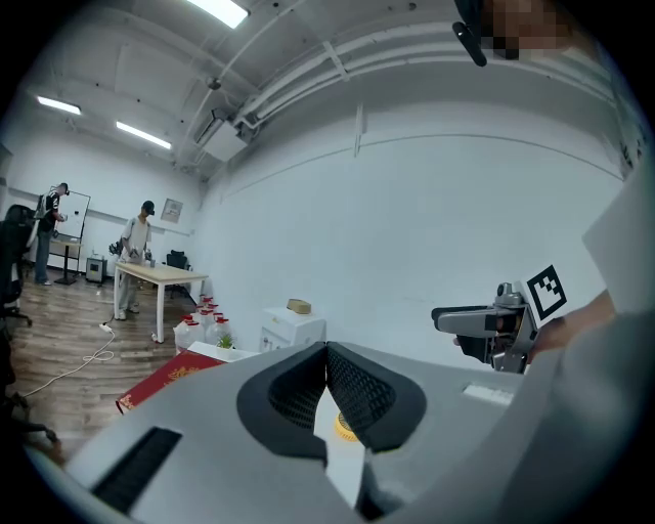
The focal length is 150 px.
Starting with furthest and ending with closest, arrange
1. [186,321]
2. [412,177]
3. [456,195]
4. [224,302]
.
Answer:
[224,302]
[186,321]
[412,177]
[456,195]

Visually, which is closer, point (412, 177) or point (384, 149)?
point (412, 177)

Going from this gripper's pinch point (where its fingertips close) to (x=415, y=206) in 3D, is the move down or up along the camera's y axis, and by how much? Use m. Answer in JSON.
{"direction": "up", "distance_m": 0.391}

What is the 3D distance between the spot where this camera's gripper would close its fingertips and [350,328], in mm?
883

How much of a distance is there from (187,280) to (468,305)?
2687 millimetres

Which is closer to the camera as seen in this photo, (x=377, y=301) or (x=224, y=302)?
(x=377, y=301)

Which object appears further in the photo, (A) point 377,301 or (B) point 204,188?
(B) point 204,188

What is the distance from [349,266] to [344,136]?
1182 millimetres

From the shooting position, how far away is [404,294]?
78.6cm

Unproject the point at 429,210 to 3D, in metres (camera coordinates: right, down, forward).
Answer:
(0.579, -0.303, 0.768)

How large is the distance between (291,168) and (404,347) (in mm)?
1814

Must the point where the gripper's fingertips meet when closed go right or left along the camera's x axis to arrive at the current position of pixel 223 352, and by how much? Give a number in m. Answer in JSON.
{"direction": "left", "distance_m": 0.365}

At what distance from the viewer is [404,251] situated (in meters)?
0.817

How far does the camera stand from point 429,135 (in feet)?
2.573

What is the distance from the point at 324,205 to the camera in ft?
3.773

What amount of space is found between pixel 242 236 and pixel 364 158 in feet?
5.155

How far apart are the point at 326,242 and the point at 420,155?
88.1 cm

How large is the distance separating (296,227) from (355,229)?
20.93 inches

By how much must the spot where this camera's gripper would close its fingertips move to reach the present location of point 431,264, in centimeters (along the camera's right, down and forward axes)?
(54.3, -4.8, 62.6)

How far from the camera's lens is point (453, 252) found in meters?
0.681

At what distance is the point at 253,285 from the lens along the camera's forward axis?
1473 millimetres

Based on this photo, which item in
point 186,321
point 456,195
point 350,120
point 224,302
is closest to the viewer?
point 456,195

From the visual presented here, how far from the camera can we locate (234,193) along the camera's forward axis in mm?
2106

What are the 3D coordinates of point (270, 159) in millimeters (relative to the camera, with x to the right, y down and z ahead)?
(-743, -1367, 1742)

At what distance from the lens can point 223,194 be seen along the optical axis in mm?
2411

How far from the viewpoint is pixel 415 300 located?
753 millimetres

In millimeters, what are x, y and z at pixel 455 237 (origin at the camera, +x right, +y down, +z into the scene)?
(680, -136, 681)
